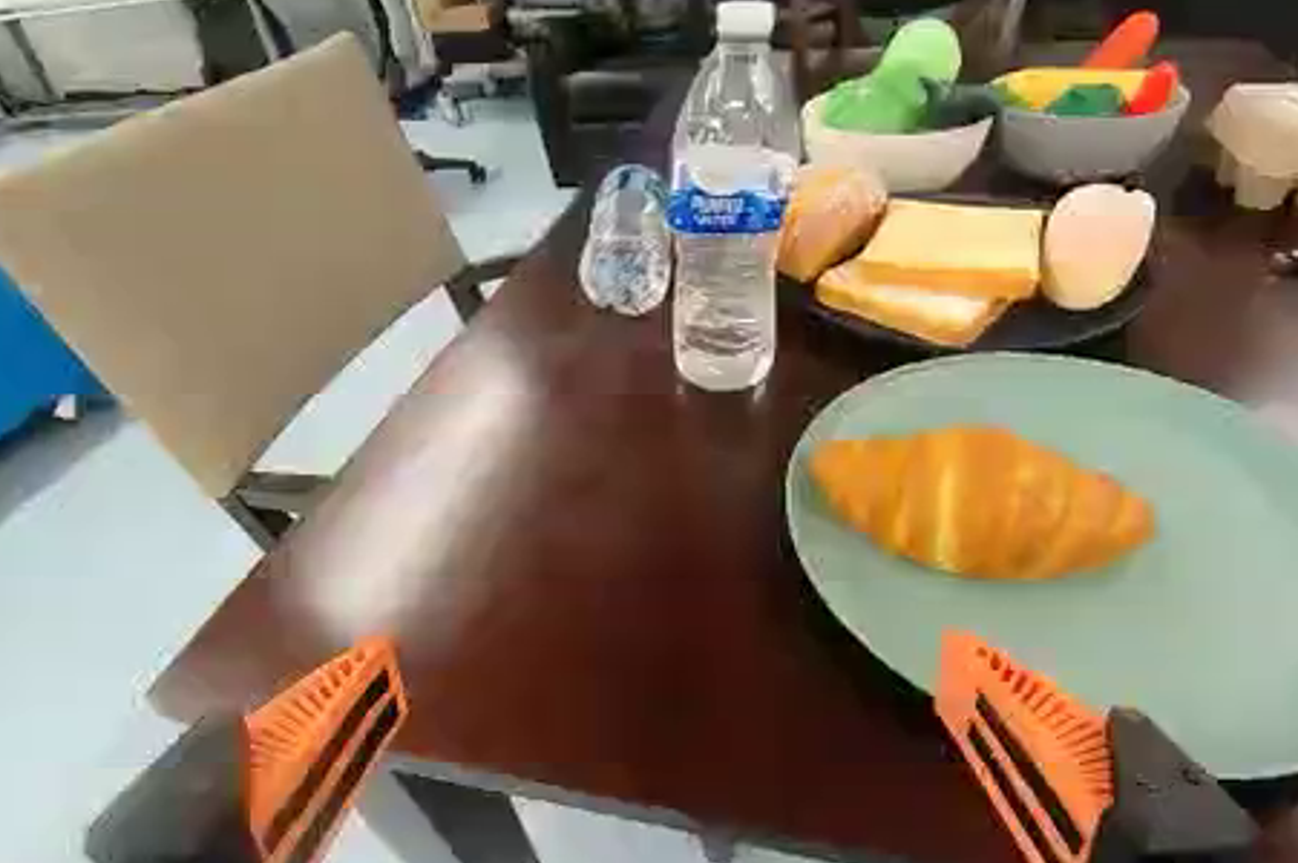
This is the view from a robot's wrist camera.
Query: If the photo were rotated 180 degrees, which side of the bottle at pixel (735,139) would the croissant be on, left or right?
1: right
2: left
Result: 2
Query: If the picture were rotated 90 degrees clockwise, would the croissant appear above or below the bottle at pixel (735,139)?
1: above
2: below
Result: 2
